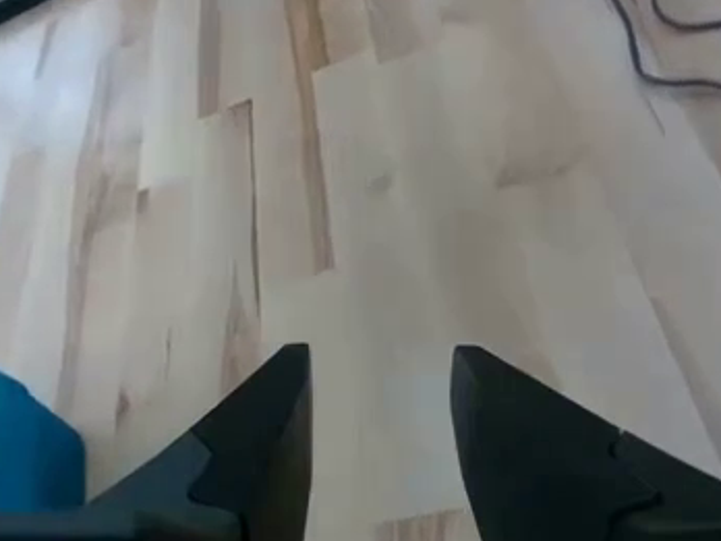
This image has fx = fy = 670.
In this picture, how far from the camera is pixel (104, 529) (cm)? Tell me briefly. Answer: Depth: 3.4 cm.
Which one is more in the foreground, pixel (373, 438) or pixel (334, 44)? Answer in a sentence. Answer: I'd say pixel (373, 438).
At what distance from the camera does pixel (417, 423) appear (cm)? Tell me briefly. Answer: Estimated at 28.4 cm.
